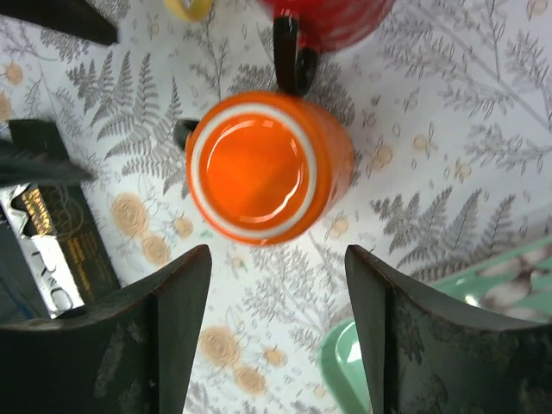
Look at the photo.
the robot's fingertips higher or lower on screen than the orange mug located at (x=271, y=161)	lower
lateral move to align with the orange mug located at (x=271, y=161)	left: 2 mm
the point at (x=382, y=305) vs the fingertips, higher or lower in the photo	lower
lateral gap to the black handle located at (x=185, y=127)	left: 61 mm
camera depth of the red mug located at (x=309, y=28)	182 mm
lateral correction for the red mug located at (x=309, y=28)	right
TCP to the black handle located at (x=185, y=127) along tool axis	106 mm
